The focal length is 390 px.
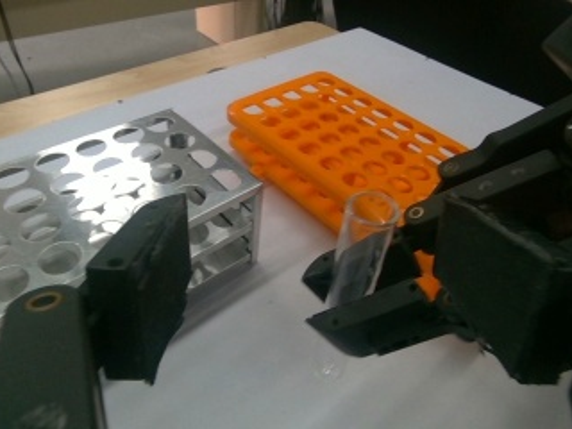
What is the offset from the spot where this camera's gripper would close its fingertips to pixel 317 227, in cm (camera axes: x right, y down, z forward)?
(1.8, 0.8, 19.3)

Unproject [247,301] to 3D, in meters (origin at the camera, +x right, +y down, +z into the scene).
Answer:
(-0.025, 0.056, 0.252)

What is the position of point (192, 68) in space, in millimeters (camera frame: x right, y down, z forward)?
(-125, -193, 510)

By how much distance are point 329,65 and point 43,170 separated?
39.0 centimetres

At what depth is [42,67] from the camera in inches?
70.52

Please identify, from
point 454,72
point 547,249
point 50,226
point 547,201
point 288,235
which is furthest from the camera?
point 454,72

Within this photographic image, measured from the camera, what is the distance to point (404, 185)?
27.7cm

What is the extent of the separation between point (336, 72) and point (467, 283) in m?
0.450

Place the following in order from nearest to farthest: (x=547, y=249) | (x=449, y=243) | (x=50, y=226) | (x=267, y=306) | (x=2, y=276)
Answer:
(x=547, y=249)
(x=449, y=243)
(x=2, y=276)
(x=50, y=226)
(x=267, y=306)

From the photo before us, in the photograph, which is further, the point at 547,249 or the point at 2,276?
the point at 2,276

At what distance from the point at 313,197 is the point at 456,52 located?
1.032 metres

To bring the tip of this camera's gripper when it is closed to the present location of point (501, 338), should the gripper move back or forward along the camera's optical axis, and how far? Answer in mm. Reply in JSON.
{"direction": "back", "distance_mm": 36}

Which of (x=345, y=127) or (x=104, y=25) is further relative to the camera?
(x=104, y=25)

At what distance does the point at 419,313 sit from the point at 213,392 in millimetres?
139

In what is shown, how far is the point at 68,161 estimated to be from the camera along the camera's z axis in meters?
0.221

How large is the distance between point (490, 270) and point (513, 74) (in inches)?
44.04

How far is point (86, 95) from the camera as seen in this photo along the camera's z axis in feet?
1.456

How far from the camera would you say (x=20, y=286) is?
0.164 m

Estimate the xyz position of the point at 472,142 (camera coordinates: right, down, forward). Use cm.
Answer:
(19.3, -7.5, 40.6)

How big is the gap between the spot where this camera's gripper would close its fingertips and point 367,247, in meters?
0.025

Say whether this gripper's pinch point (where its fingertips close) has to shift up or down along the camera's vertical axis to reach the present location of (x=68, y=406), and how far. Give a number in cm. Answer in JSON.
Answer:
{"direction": "down", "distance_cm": 2.1}

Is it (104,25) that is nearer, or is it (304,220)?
(304,220)

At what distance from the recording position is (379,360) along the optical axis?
233mm

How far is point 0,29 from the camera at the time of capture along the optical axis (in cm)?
120.3

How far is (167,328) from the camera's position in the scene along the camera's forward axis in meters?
0.081

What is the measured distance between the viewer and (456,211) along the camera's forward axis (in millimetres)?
91

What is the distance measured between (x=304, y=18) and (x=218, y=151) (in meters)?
1.410
